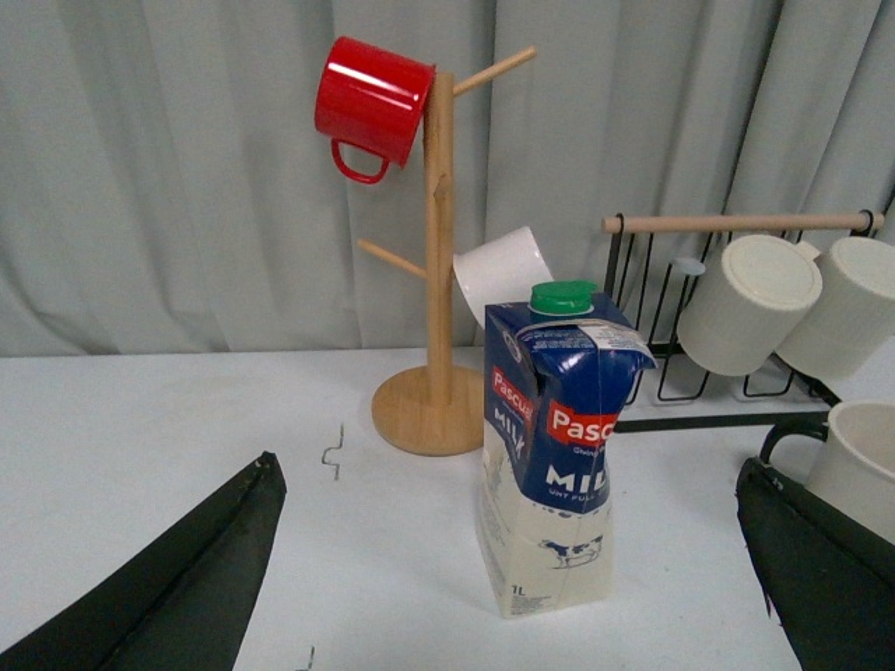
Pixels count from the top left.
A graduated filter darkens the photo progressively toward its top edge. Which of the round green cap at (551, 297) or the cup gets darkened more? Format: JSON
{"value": "the cup"}
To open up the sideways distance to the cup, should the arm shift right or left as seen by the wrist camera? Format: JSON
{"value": "right"}
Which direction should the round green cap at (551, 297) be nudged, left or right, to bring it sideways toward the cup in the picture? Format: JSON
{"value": "left"}
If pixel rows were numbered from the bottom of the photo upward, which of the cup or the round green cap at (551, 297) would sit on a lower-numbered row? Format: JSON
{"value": "the round green cap"}
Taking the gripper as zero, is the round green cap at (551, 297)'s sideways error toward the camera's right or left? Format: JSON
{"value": "right"}
